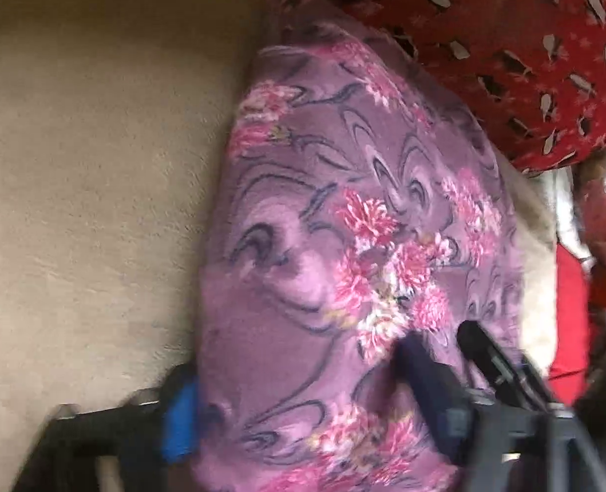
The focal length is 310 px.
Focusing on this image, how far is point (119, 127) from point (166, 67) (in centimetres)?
3.8

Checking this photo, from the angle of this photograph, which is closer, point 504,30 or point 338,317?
point 338,317

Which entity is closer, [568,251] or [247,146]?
[247,146]

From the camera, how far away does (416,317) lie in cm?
10.8

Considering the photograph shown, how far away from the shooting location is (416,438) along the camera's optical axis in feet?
0.322

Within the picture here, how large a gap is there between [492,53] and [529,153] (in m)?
0.190

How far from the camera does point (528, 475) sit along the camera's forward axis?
0.072 metres

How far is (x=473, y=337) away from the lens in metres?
0.126

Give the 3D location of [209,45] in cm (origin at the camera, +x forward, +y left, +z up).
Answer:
(12.5, 4.8, 10.2)

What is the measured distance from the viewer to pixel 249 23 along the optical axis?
5.53 inches

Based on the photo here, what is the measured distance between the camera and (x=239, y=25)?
0.137 meters

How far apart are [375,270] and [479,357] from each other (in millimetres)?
82

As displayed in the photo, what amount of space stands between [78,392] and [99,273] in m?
0.044

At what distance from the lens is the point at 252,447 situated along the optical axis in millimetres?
74

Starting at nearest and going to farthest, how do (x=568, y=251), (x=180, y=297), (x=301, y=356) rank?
(x=301, y=356) < (x=180, y=297) < (x=568, y=251)

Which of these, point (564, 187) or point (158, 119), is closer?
point (158, 119)

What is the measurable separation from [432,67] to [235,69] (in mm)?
216

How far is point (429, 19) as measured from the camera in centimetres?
19.2

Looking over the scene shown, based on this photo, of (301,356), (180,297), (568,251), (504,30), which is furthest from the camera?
(568,251)

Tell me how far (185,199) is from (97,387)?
7.8 centimetres

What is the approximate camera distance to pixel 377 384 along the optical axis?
9.3 cm

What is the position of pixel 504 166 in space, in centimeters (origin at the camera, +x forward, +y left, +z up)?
(22.7, -18.2, 7.4)

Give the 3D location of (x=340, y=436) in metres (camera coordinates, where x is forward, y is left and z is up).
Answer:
(0.082, -0.011, -0.060)
